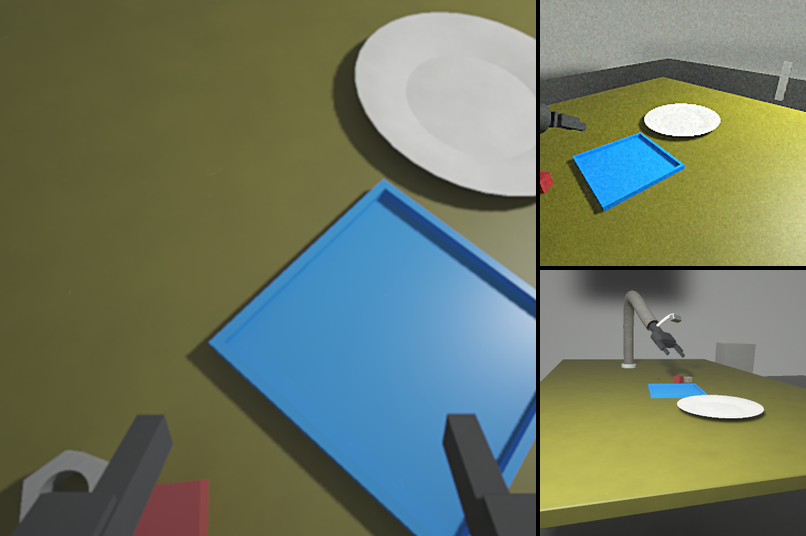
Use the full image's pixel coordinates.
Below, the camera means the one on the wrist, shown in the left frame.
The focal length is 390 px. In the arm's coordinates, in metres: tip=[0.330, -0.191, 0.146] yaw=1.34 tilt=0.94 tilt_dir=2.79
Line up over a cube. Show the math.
Cube: at (174, 519)
Spot straight below the gripper: (288, 447)
Offset right in the picture ≈ -0.057 m
Offset up in the picture ≈ -0.035 m
Picture right, in the arm's axes = (cos(yaw), sin(yaw)) = (cos(1.34), sin(1.34)) = (0.229, 0.973)
Picture up, in the arm's axes = (-sin(yaw), cos(yaw)) = (-0.973, 0.229)
Move = offset right × picture right + offset up × picture up = -0.057 × (0.229, 0.973) + (-0.035) × (-0.973, 0.229) = (0.021, -0.063) m
Goal = tip + move = (0.330, -0.191) + (0.021, -0.063) = (0.351, -0.254) m
Length of the move = √(0.021² + (-0.063)²) = 0.066 m
Already lined up (within 0.02 m)? 0.066 ≥ 0.02, so no
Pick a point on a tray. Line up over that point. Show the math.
Tray: at (404, 356)
Spot straight below the gripper: (288, 447)
Offset right in the picture ≈ 0.078 m
Offset up in the picture ≈ 0.060 m
Picture right, in the arm's axes = (cos(yaw), sin(yaw)) = (cos(1.34), sin(1.34)) = (0.229, 0.973)
Picture up, in the arm's axes = (-sin(yaw), cos(yaw)) = (-0.973, 0.229)
Move = offset right × picture right + offset up × picture up = 0.078 × (0.229, 0.973) + 0.060 × (-0.973, 0.229) = (-0.041, 0.090) m
Goal = tip + move = (0.330, -0.191) + (-0.041, 0.090) = (0.289, -0.101) m
Length of the move = √((-0.041)² + 0.090²) = 0.099 m
Already lined up (within 0.02 m)? 0.099 ≥ 0.02, so no
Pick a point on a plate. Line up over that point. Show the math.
Plate: at (480, 104)
Spot straight below the gripper: (288, 447)
Offset right in the picture ≈ 0.182 m
Offset up in the picture ≈ 0.326 m
Picture right, in the arm's axes = (cos(yaw), sin(yaw)) = (cos(1.34), sin(1.34)) = (0.229, 0.973)
Picture up, in the arm's axes = (-sin(yaw), cos(yaw)) = (-0.973, 0.229)
Move = offset right × picture right + offset up × picture up = 0.182 × (0.229, 0.973) + 0.326 × (-0.973, 0.229) = (-0.276, 0.252) m
Goal = tip + move = (0.330, -0.191) + (-0.276, 0.252) = (0.054, 0.061) m
Length of the move = √((-0.276)² + 0.252²) = 0.374 m
Already lined up (within 0.02 m)? 0.374 ≥ 0.02, so no
